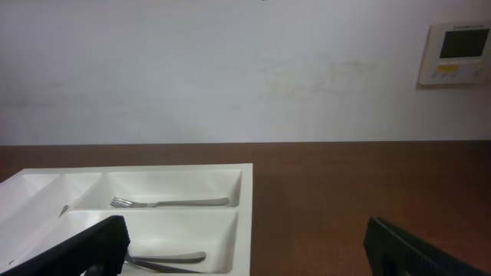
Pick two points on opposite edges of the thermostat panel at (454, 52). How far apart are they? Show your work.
Physical size: about 12.1 cm
Endpoints: (454, 23), (454, 83)
Size in pixels = 83 - 23 = 60 px
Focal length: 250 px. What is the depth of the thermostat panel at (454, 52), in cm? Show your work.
Depth = focal length * physical size / size in pixels = 250 * 12.1 / 60 = 50.4 cm
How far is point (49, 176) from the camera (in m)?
0.450
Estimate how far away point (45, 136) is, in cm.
69.4
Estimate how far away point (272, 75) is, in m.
0.568
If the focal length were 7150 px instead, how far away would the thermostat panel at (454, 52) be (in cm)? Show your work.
Depth = focal length * physical size / size in pixels = 7150 * 12.1 / 60 = 1441.9 cm
